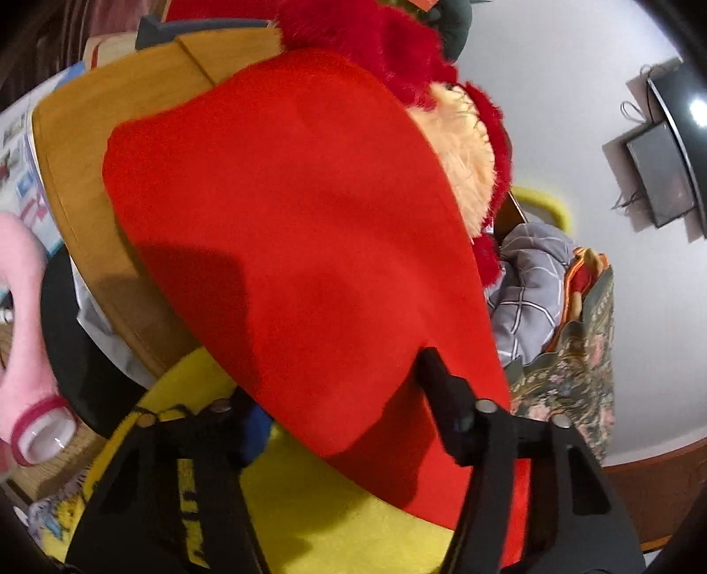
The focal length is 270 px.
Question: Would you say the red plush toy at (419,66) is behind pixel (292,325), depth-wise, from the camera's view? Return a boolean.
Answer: true

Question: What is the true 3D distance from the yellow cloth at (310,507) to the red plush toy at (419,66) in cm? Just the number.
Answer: 24

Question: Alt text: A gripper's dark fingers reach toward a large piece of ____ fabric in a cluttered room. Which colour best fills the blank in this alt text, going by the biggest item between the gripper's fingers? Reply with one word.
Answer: Red

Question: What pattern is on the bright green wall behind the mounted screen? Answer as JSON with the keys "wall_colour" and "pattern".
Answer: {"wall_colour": "pale grey, not bright green", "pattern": "none, it is plain"}

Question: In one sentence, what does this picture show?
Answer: A robot gripper's black fingers are at a large red piece of soft fabric, with yellow fabric beneath it and fluffy red and peach plush, folded cloths and a wall-mounted screen in the cluttered room beyond.

